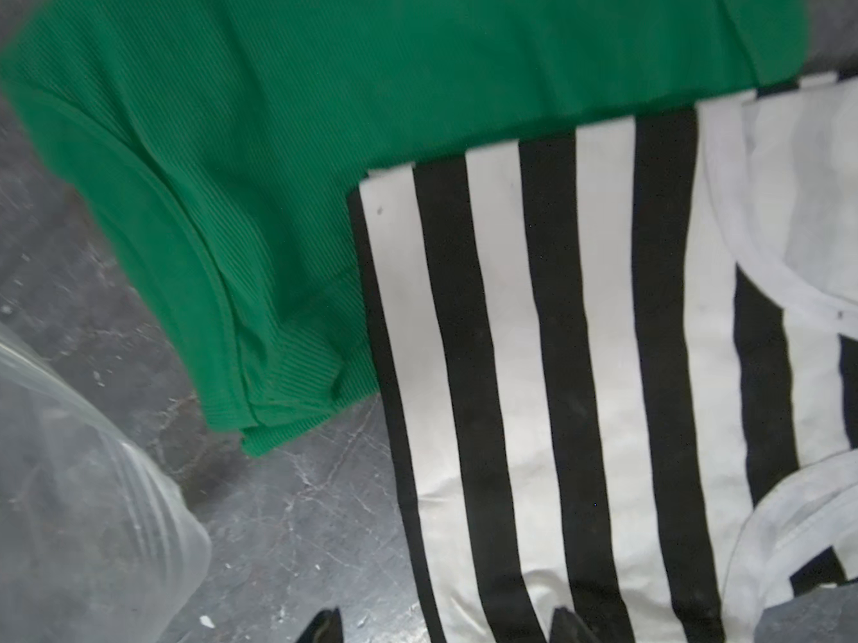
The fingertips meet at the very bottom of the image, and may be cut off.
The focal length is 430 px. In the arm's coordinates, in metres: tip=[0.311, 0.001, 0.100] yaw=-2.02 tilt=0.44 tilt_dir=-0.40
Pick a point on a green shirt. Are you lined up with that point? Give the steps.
Green shirt: pixel (325, 132)
Going straight down, the gripper lands at: (464, 510)
Offset right in the image ≈ -0.056 m
Offset up in the image ≈ 0.142 m
Image right, in the arm's axes = (cos(yaw), sin(yaw)) = (cos(-2.02), sin(-2.02)) = (-0.434, -0.901)
Image up, in the arm's axes = (-sin(yaw), cos(yaw)) = (0.901, -0.434)
Move = offset right · image right + offset up · image up = -0.056 · (-0.434, -0.901) + 0.142 · (0.901, -0.434) = (0.152, -0.011) m
New position = tip + move = (0.311, 0.001) + (0.152, -0.011) = (0.463, -0.010) m
Distance to move = √(0.152² + (-0.011)²) = 0.152 m
Lined up (within 0.02 m)? 0.152 ≥ 0.02, so no
